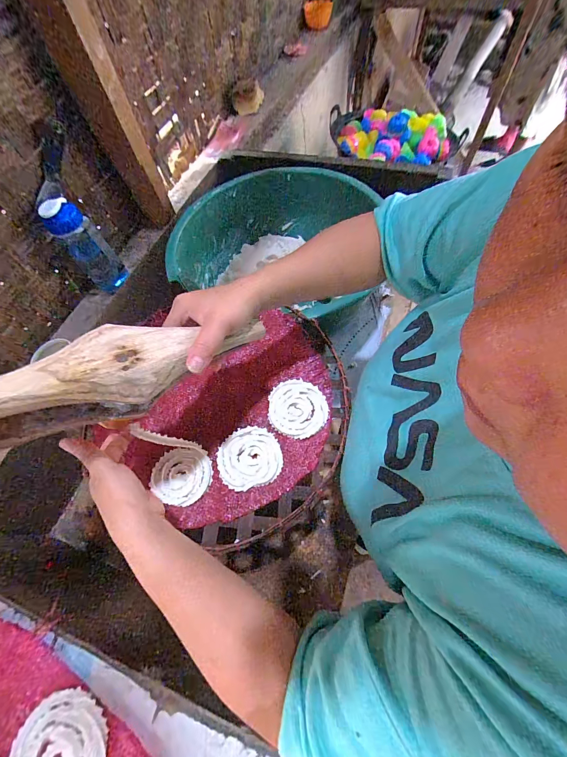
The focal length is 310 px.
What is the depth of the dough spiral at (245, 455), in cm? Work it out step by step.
Endpoints: (216, 459), (283, 459)
Real size ≈ 8.8 cm
Size in pixels = 283 - 216 = 67 px
Depth = focal length × real size / size in pixels = 310 × 8.8 / 67 = 40.7 cm
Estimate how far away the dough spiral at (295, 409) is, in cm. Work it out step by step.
Endpoints: (268, 409), (330, 409)
Real size ≈ 8.6 cm
Size in pixels = 330 - 268 = 62 px
Depth = focal length × real size / size in pixels = 310 × 8.6 / 62 = 43.0 cm
